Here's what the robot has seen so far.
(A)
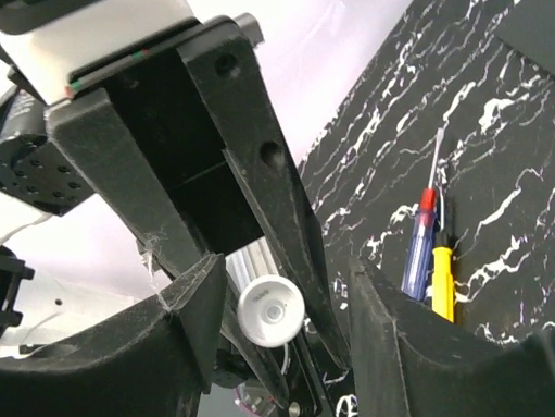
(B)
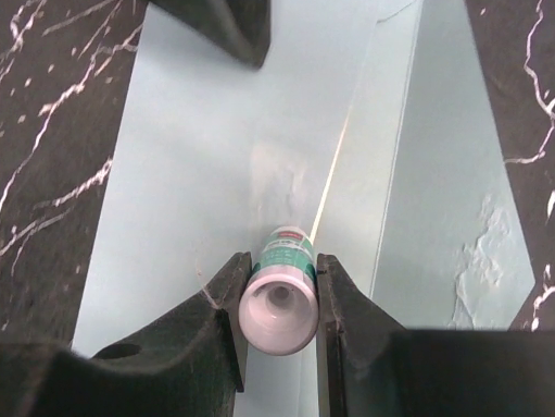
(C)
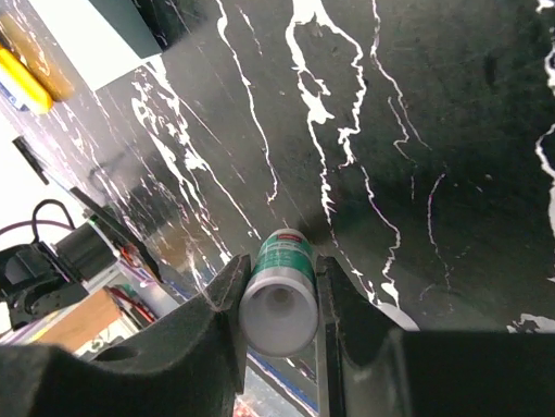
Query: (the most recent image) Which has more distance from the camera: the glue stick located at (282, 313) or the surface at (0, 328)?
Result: the surface at (0, 328)
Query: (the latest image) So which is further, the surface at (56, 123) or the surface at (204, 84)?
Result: the surface at (56, 123)
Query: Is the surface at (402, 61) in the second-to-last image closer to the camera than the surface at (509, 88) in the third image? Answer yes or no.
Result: no
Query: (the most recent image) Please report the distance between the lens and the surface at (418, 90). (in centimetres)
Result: 9.5 centimetres
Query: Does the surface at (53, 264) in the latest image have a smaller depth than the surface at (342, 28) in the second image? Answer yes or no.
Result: no
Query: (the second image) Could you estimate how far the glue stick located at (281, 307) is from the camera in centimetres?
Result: 12.5 centimetres
